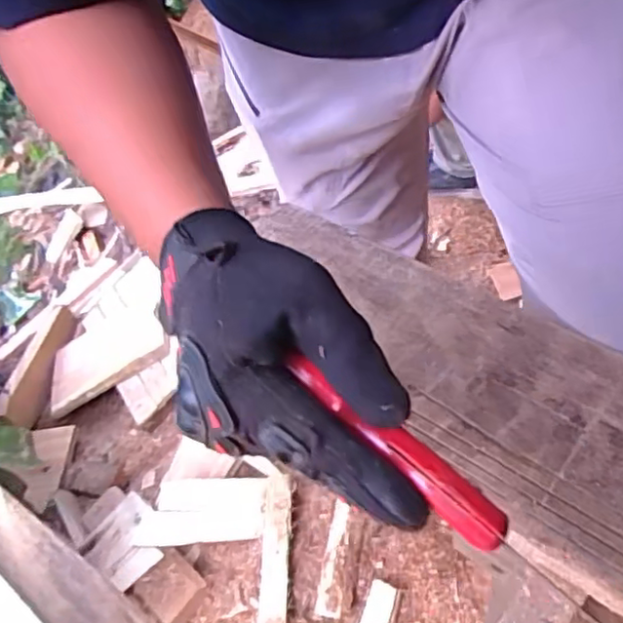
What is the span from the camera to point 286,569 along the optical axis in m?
1.020

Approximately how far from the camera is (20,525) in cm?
47.8

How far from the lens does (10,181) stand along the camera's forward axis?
2419mm

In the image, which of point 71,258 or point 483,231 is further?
point 71,258

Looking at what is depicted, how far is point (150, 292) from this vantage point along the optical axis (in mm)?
1546

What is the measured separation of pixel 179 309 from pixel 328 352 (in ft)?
0.262

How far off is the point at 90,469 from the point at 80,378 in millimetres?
204

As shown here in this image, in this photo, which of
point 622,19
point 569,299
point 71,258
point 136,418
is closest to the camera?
point 622,19

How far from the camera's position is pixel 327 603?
0.979 metres

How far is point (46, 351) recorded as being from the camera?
60.85 inches

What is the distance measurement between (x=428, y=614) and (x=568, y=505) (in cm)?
67.5

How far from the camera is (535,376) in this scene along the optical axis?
1.436ft

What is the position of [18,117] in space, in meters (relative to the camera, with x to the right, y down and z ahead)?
(-1.087, -0.741, 2.570)

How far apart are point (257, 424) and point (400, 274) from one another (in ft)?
0.900

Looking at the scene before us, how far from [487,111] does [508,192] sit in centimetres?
6.3

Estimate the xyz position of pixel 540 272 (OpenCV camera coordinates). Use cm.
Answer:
(17.7, -3.0, 47.1)

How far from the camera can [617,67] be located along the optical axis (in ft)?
1.303

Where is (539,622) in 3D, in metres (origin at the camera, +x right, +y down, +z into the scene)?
(0.135, 0.181, 0.368)

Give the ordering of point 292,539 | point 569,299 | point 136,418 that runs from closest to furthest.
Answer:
1. point 569,299
2. point 292,539
3. point 136,418

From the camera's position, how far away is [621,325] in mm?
432

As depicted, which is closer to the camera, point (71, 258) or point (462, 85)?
point (462, 85)

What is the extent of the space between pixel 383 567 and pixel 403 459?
2.681 feet

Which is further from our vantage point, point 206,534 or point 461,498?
point 206,534
